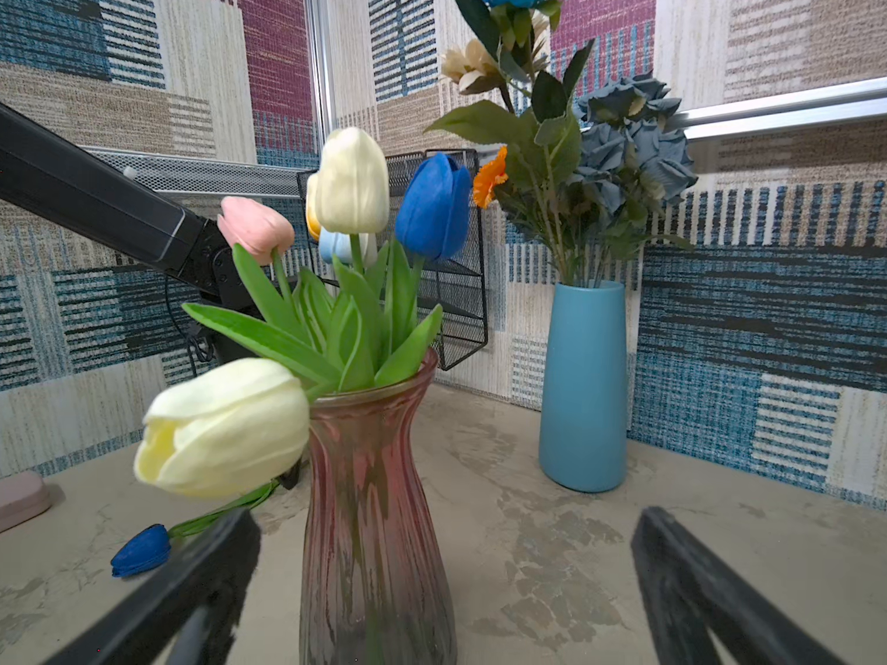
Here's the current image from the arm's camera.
Trading the positions of the cream tulip located at (224, 423) and the tall blue vase, which of them, the tall blue vase or the cream tulip located at (224, 423), moves to the left?

The tall blue vase.

From the camera's angle, does the tall blue vase head right if it's pushed away from the blue tulip located at (434, 219)?

Yes.

On which side should I place a label so it stays clear of the pink tulip located at (251, 226), left or right?

Right.

Suppose someone at the camera is told the blue tulip located at (434, 219) is leftward of the cream tulip located at (224, 423). Were they told the truth?

No.

Would it be correct to say the cream tulip located at (224, 423) sits farther from the lens than the tall blue vase?

No.

